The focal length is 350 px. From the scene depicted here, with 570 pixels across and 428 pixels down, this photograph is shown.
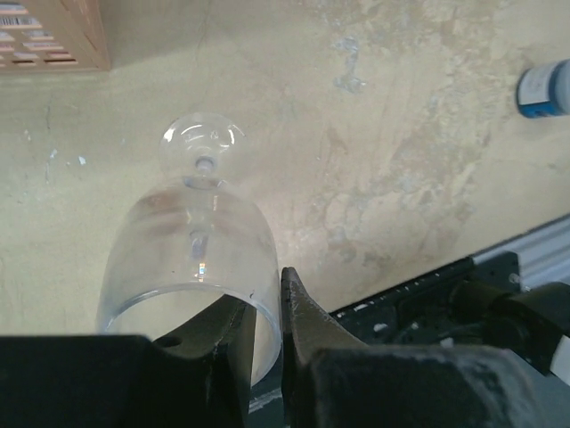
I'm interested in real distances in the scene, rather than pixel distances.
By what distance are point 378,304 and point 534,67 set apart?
0.360 metres

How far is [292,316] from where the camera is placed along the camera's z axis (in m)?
0.091

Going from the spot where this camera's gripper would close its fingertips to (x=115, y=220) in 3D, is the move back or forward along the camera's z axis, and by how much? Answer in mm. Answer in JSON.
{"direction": "forward", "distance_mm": 170}

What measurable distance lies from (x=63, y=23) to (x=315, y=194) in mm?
256

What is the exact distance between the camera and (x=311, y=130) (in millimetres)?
364

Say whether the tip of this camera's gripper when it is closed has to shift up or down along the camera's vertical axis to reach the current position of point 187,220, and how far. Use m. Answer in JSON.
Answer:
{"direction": "up", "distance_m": 0.024}

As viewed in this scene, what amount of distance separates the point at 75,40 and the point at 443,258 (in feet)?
1.456

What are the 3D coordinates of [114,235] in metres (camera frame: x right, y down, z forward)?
(-0.163, 0.017, 0.320)

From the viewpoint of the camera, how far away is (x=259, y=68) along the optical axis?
13.28 inches

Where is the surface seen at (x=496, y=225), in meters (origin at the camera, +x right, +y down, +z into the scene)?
(0.284, 0.011, 0.471)

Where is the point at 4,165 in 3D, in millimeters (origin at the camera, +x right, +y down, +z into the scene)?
(-236, -43, 284)

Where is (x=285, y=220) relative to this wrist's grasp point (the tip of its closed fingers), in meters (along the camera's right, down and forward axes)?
(0.004, -0.021, 0.224)

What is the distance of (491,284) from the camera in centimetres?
46.9

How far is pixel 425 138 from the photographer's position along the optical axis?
1.350 ft

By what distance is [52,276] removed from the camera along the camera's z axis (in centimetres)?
30.9

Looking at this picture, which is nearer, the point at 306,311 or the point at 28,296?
the point at 306,311

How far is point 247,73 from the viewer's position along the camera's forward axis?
334 millimetres

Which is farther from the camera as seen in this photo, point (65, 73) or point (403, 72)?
point (403, 72)

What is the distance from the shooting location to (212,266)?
0.371ft

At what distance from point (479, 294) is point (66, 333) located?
1.468 ft

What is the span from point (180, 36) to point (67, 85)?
10.5cm

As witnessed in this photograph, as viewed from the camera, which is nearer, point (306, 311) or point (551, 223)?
point (306, 311)

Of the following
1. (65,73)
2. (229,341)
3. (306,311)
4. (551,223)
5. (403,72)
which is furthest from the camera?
(551,223)

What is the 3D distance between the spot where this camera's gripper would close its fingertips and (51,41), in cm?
21.4

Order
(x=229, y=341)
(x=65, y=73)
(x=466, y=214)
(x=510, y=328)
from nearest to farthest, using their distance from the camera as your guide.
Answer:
(x=229, y=341) < (x=65, y=73) < (x=510, y=328) < (x=466, y=214)

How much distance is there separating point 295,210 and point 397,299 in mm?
178

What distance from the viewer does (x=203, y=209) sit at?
0.132m
